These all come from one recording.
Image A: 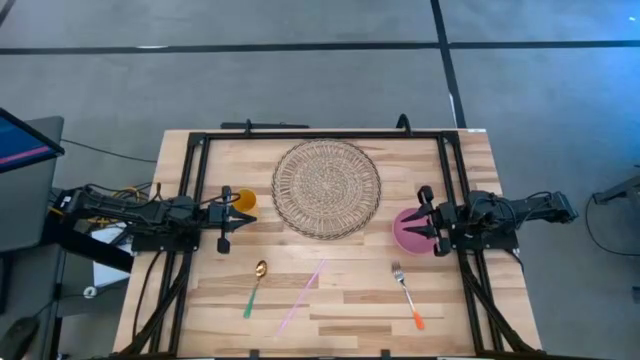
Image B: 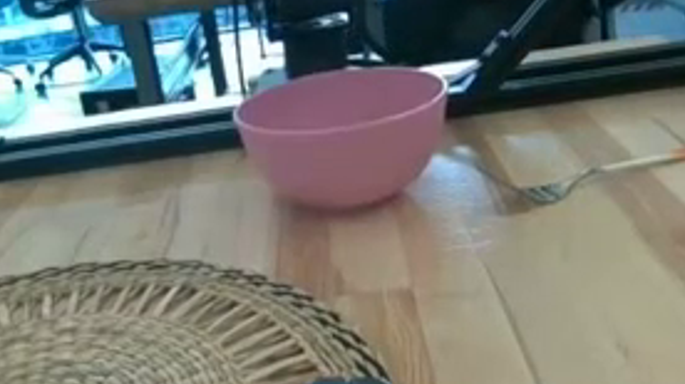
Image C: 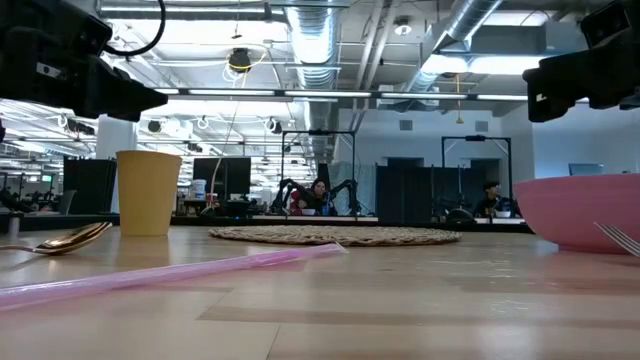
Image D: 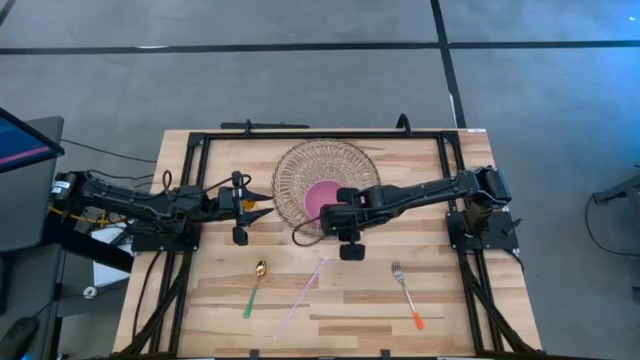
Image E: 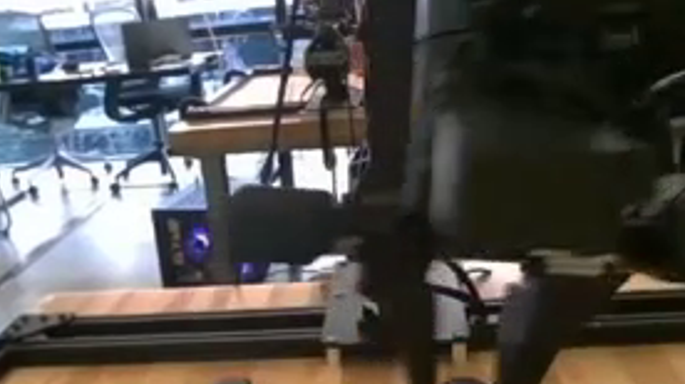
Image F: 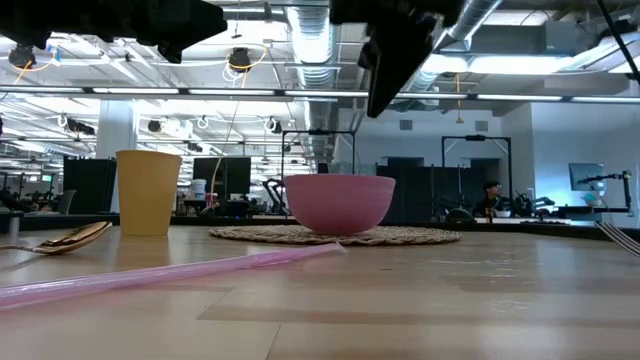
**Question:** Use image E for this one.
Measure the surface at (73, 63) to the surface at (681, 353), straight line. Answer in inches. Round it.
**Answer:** 174 in

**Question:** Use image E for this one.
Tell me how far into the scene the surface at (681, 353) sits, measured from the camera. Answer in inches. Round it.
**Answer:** 27 in

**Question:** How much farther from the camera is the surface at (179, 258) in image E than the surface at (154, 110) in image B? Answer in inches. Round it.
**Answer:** 72 in

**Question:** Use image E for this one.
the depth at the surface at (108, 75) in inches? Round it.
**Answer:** 168 in

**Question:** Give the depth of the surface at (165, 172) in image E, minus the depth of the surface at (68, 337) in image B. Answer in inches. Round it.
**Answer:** 162 in

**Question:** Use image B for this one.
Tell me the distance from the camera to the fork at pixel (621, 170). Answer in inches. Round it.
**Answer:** 23 in

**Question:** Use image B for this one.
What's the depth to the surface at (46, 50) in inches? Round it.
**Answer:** 171 in

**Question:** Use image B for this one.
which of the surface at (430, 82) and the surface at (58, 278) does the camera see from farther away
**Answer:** the surface at (430, 82)

